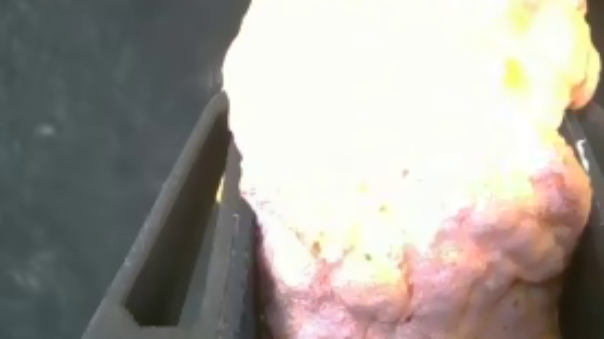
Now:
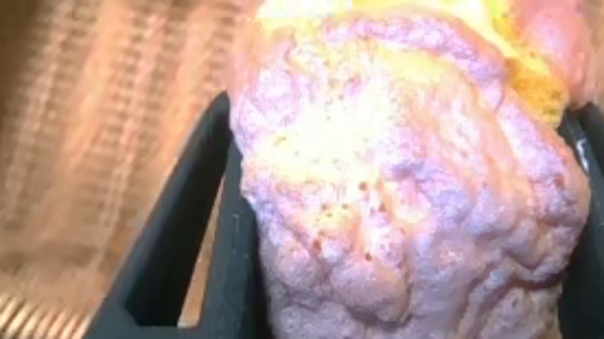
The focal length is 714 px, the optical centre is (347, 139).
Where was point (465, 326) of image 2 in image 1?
moved
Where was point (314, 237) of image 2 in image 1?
moved
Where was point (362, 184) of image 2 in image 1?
moved
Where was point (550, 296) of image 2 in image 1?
on the gripper
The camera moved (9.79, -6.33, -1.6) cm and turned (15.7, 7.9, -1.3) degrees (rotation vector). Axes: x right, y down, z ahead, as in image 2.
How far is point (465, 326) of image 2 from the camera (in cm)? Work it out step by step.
In image 1: it moved, so can't triangulate
Estimated depth ~ 9.0 cm
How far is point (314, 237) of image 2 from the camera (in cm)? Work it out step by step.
In image 1: it moved, so can't triangulate
Estimated depth ~ 8.4 cm
